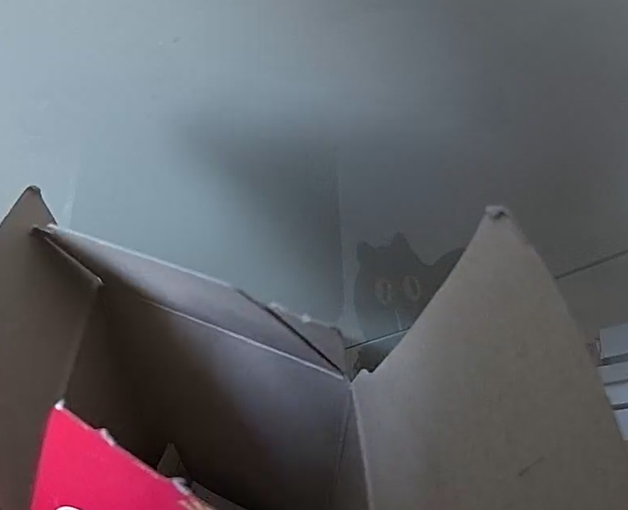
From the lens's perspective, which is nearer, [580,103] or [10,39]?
[10,39]

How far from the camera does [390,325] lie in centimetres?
35.6

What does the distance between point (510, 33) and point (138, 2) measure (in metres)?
0.07

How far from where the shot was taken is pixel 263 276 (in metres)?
0.24

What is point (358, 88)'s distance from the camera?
0.362ft

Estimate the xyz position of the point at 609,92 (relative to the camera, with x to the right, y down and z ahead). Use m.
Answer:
(0.075, -0.042, 0.103)

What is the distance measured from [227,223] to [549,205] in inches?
4.74

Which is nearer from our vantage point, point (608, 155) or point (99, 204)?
point (608, 155)

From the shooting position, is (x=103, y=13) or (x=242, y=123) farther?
(x=242, y=123)

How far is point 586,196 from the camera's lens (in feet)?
0.51

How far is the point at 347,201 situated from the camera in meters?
0.17

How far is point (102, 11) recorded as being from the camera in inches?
3.16

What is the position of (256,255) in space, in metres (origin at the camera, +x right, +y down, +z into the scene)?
(-0.025, 0.000, 0.214)

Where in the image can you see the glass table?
(141,46)

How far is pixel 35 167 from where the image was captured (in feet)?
0.43

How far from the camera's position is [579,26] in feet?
0.28

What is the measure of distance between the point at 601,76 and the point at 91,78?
117mm

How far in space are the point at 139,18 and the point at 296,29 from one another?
1.19 inches
